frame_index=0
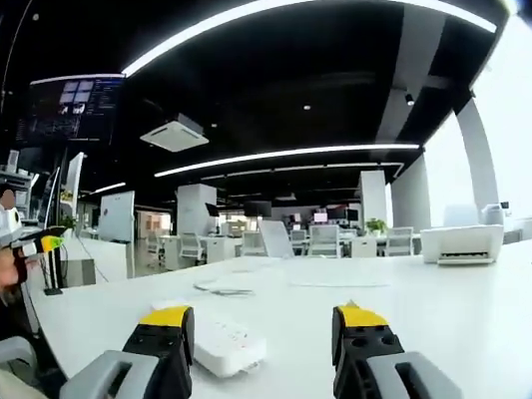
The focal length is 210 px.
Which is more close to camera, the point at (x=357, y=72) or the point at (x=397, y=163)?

point at (x=357, y=72)

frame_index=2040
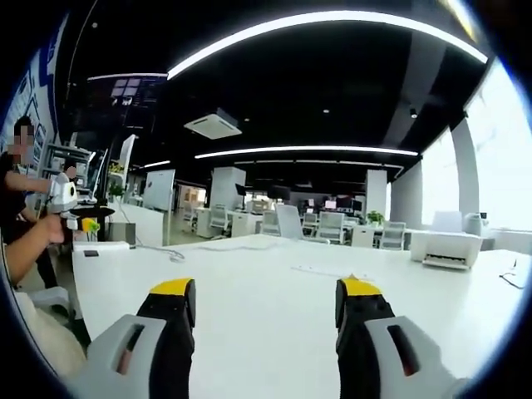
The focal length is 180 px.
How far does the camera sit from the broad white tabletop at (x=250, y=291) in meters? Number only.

0.36

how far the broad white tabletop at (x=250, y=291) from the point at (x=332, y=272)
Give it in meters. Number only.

0.31

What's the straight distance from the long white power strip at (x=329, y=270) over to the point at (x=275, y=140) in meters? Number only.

4.06

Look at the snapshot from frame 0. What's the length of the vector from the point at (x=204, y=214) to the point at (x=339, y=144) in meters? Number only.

3.73

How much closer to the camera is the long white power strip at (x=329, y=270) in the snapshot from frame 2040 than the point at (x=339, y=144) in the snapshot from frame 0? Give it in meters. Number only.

3.64

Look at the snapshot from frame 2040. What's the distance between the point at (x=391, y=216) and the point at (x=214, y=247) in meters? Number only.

6.02

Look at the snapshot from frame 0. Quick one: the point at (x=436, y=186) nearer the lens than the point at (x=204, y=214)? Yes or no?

Yes.

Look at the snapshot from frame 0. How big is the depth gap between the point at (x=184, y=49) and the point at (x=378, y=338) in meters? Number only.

1.71

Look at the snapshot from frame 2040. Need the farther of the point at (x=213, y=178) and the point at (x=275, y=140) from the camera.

point at (x=213, y=178)

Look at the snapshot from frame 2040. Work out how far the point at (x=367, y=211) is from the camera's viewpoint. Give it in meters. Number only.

4.81

